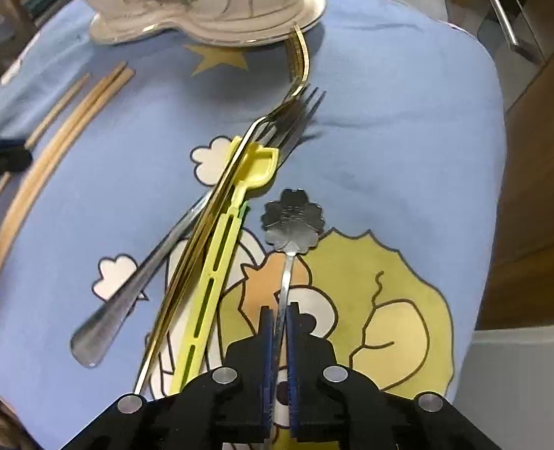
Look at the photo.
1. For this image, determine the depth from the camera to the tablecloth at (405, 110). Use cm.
15.7 centimeters
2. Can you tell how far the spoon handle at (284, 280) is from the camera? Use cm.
12.9 centimeters
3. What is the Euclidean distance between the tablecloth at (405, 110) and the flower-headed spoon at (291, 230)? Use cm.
9.8 centimeters
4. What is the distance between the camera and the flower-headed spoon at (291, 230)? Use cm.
13.7 centimeters
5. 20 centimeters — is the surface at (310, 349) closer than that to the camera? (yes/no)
Yes
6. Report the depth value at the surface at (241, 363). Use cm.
8.8 centimeters
